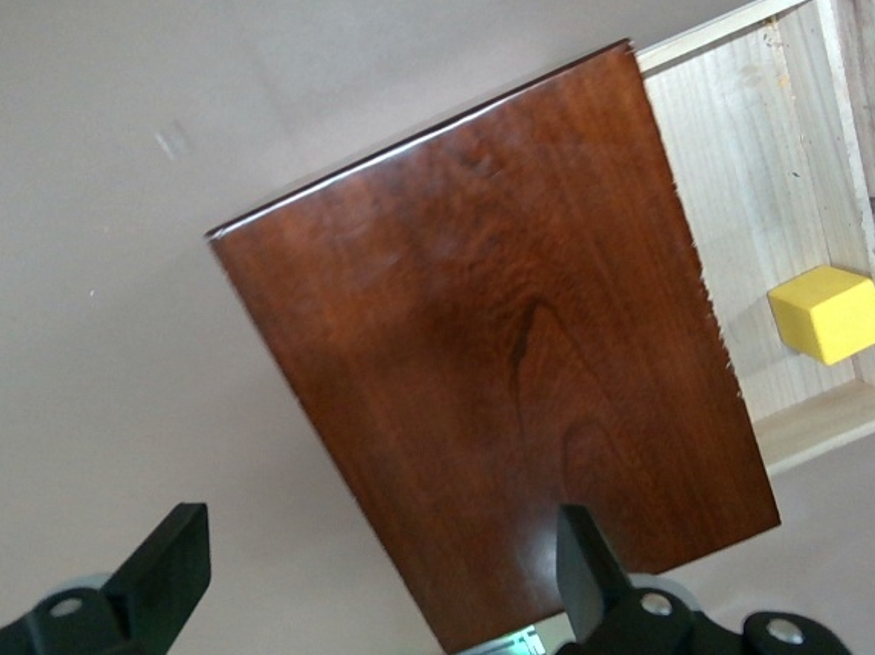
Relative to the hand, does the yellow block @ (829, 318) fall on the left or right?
Right.
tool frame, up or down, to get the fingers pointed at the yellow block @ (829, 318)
Up.
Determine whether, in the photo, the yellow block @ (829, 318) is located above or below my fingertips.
Above.
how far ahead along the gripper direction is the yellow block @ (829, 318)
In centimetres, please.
Approx. 25.0 cm.
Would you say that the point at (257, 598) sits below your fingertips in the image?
Yes.
